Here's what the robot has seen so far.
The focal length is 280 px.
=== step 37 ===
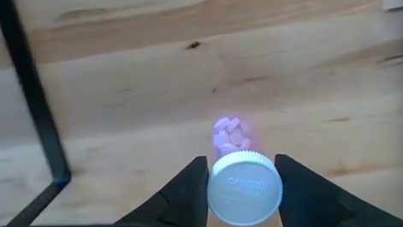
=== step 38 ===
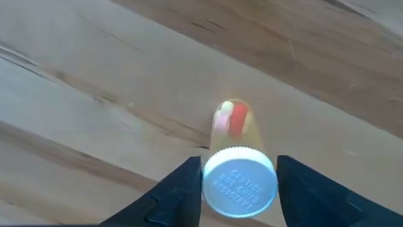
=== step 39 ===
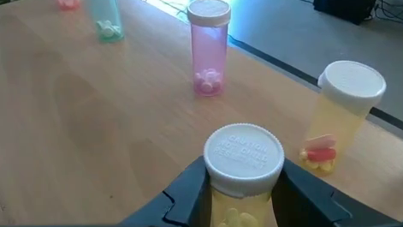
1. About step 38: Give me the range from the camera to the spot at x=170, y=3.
0.13 m
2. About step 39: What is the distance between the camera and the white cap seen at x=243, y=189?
0.08 m
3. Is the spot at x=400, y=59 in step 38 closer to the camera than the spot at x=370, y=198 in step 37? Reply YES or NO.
YES
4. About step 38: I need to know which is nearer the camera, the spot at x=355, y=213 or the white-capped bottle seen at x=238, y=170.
the spot at x=355, y=213
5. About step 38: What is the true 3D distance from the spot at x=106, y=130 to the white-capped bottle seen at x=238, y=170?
0.10 m
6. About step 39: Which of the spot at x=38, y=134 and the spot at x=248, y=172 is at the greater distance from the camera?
the spot at x=38, y=134
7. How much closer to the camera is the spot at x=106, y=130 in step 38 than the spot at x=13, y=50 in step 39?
0.09 m
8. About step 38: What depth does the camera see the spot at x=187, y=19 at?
0.13 m
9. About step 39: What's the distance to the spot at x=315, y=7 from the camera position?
2.49 m
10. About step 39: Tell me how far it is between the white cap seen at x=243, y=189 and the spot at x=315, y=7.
2.80 m
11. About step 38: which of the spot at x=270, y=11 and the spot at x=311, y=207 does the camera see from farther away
the spot at x=270, y=11
